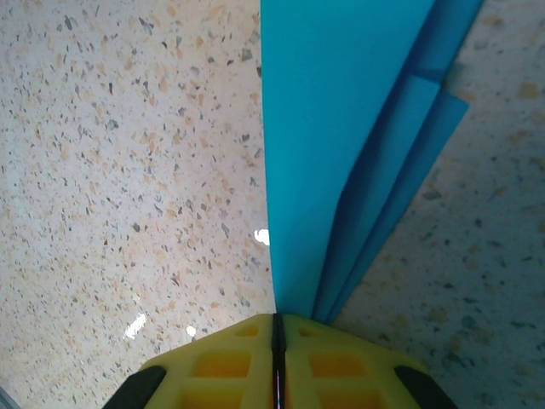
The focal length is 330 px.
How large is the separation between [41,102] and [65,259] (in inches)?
2.77

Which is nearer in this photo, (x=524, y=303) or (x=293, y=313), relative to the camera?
(x=524, y=303)

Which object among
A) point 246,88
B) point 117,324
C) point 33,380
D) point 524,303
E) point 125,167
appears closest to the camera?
point 524,303

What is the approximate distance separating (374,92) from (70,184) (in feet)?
0.421

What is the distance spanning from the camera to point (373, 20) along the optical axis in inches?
2.43

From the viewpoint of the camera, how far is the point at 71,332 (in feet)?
0.559

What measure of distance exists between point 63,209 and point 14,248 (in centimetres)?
7.0

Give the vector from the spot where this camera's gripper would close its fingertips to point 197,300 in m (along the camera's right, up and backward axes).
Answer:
(-0.027, 0.004, -0.019)

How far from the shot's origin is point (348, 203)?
72 millimetres

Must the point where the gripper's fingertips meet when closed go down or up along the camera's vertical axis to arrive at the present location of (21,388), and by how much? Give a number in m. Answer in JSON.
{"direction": "down", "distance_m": 0.093}

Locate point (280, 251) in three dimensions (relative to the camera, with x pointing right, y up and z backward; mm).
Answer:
(2, -11, -84)

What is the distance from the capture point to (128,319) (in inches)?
5.43

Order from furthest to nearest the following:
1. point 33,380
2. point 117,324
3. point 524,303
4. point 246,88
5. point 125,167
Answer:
point 33,380
point 117,324
point 125,167
point 246,88
point 524,303

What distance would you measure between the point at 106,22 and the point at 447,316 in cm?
12.6

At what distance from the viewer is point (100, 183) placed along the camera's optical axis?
4.97 inches

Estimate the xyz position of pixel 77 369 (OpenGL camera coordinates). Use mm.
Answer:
(-106, -87, -177)

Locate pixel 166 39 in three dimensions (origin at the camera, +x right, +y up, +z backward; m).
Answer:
(-0.030, 0.048, -0.093)

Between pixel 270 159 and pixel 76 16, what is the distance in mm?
90

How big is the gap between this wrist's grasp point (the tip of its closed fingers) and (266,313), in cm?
0.9

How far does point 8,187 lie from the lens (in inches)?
6.70

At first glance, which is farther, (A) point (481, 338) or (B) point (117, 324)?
(B) point (117, 324)

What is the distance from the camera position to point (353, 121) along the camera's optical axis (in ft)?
0.222

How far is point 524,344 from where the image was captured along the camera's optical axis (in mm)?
64

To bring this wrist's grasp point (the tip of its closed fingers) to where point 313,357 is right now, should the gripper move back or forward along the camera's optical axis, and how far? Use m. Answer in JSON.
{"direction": "back", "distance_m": 0.025}

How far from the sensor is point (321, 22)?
67 millimetres

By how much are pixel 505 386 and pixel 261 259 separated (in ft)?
0.200

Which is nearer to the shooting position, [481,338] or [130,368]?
[481,338]
